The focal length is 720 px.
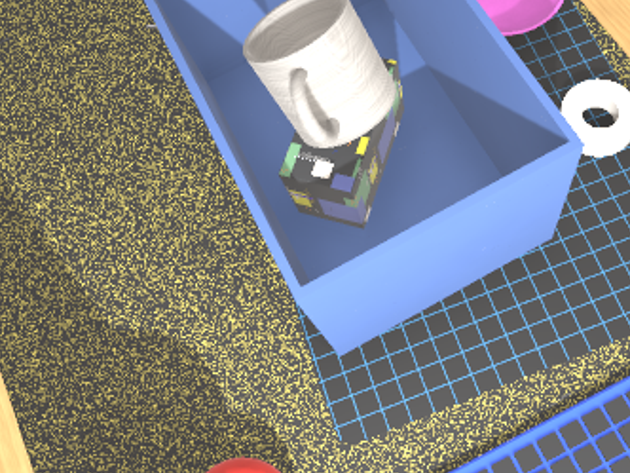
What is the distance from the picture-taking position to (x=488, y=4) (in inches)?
26.31

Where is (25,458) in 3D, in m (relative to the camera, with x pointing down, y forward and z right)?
(0.363, 1.259, -0.471)

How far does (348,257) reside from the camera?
1.997 ft

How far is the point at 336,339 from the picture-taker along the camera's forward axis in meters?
0.536

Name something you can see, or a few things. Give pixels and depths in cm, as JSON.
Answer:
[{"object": "mug", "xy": [321, 67], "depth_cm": 47.4}]

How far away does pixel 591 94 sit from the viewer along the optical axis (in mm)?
601

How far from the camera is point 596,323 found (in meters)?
0.553

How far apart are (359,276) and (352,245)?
0.560 feet

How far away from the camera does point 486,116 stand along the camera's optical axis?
22.22 inches

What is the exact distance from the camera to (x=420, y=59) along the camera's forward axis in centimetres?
66.2

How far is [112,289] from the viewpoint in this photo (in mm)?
643

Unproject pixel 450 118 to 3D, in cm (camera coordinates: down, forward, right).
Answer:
(-10.6, 63.5, 12.2)
